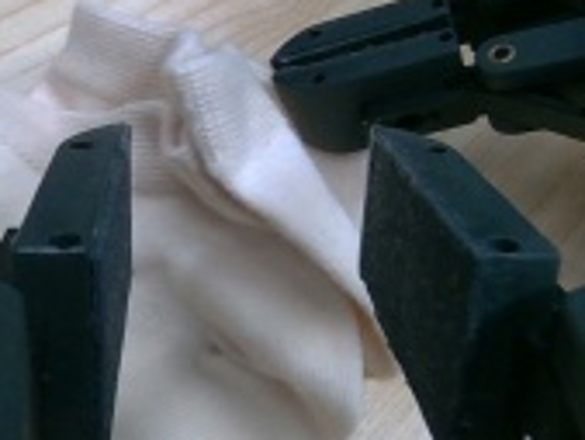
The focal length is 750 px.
the surface at (x=320, y=348)/the surface at (x=271, y=39) closer to camera = surface at (x=320, y=348)
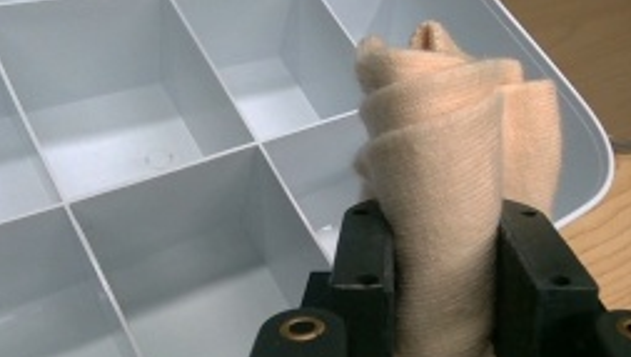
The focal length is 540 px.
the surface at (x=168, y=146)/the surface at (x=135, y=325) closer to camera = surface at (x=135, y=325)
